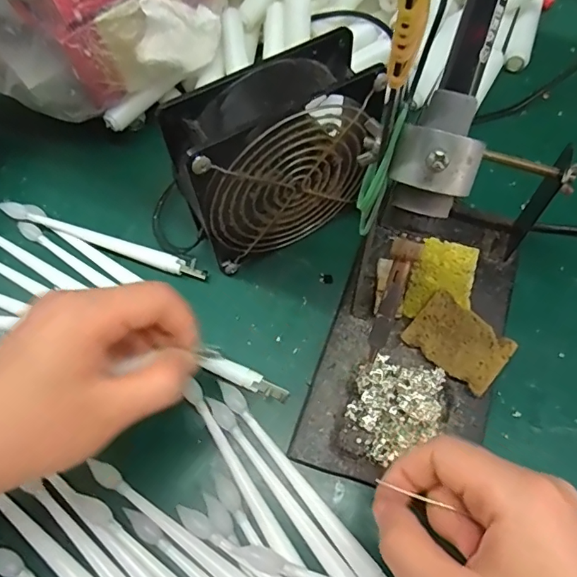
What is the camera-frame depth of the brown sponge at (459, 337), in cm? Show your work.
Opposite edges: (419, 311), (500, 372)
True size parallel to the image plane ≈ 6.0 cm
Apparent size = sqrt((500 - 419)^2 + (372 - 311)^2) = 101 px
Focal length ≈ 480 px
Depth = focal length * true size / apparent size = 480 * 6.0 / 101 = 28.5 cm
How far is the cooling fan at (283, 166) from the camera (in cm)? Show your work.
Opposite edges: (174, 179), (383, 88)
True size parallel to the image plane ≈ 13.8 cm
Apparent size = sqrt((383 - 174)^2 + (179 - 88)^2) = 228 px
Depth = focal length * true size / apparent size = 480 * 13.8 / 228 = 29.1 cm
